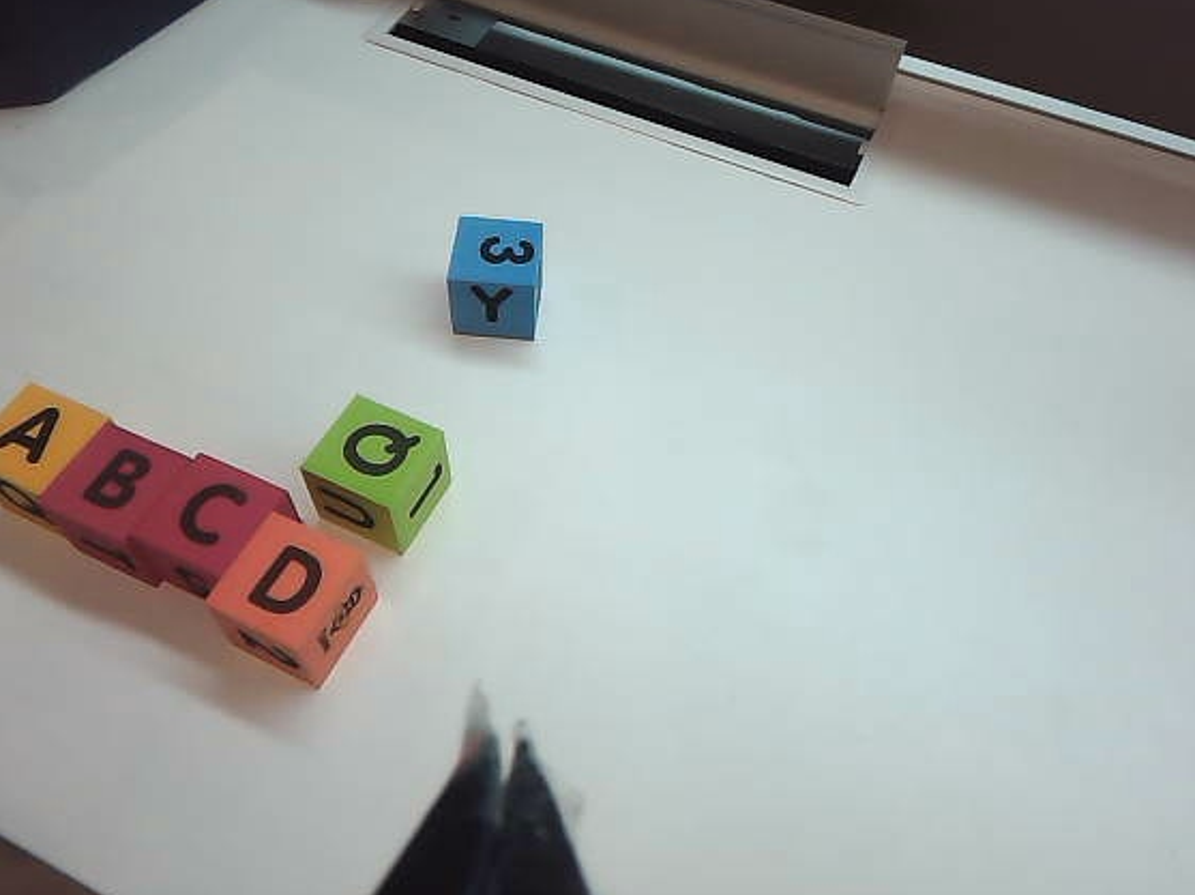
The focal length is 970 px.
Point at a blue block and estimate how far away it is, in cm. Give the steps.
Position in the image: (498, 252)
Edges: (491, 336), (499, 220)
Apparent size = sqrt((499 - 491)^2 + (336 - 220)^2) = 116 px
True size ≈ 6.8 cm
Distance = focal length * true size / apparent size = 970 * 6.8 / 116 = 56.9 cm
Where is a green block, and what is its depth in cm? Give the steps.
Position in the image: (378, 473)
Edges: (319, 442), (436, 501)
Apparent size = sqrt((436 - 319)^2 + (501 - 442)^2) = 131 px
True size ≈ 6.7 cm
Distance = focal length * true size / apparent size = 970 * 6.7 / 131 = 49.6 cm
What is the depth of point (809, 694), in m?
0.470
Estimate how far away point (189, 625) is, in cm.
47.7
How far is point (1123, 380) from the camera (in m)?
0.588
